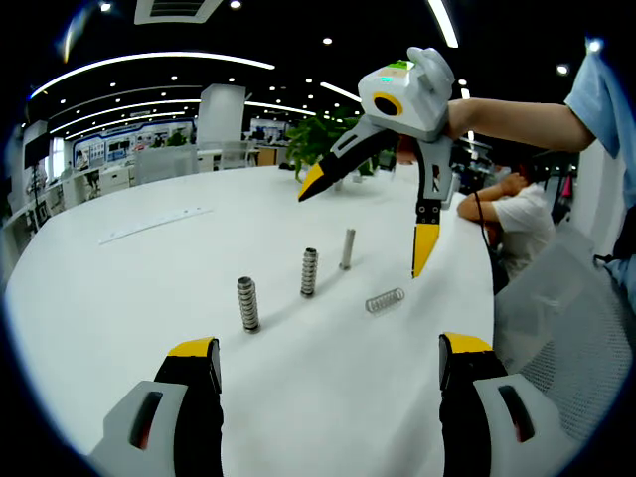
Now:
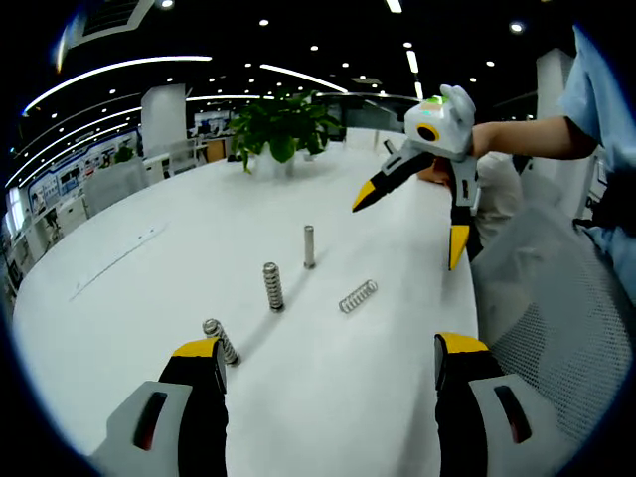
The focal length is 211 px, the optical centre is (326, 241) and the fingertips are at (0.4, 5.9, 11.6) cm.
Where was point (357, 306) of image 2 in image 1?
[382, 308]
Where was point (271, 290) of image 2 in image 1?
[307, 274]
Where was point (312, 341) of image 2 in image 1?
[334, 329]
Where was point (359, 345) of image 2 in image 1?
[377, 342]
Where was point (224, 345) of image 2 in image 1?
[251, 307]
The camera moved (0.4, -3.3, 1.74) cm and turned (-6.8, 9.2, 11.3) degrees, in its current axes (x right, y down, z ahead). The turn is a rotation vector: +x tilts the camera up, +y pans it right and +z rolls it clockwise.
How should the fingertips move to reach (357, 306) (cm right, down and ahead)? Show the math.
Match in image 1: (382, 308)
Lens distortion: small
Corrected for the turn = (382, 308) rotated by (6.8, -9.2, -11.3) degrees = (355, 272)
Shift in y = 272 - 306 = -34 px
Pixels from centre = 272 - 241 = 31 px
Depth = (focal length * move down - pixels from centre * move ahead) / shift = (211 * (-3.3) - 31 * 1.74) / (-34) = (-696.3 - 53.94) / (-34) = -750.24 / (-34) = 22.1 cm
Right of the camera: about 3.4 cm
Down from the camera: about 7.1 cm
Offset = (right, down, depth) - fingertips = (3.4, 7.1, 22.1) - (0.4, 5.9, 11.6) = (3.0, 1.2, 10.5) cm
Between the fingers? no
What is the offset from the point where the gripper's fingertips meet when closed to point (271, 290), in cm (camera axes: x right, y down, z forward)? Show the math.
Match in image 1: (307, 274)
Lens distortion: too large to triangulate
Estimated depth: about 20.2 cm
Right of the camera: about -5.5 cm
Down from the camera: about 4.9 cm
Offset = (right, down, depth) - fingertips = (-5.5, 4.9, 20.2) - (0.4, 5.9, 11.6) = (-5.9, -1.0, 8.6) cm
Between the fingers? no
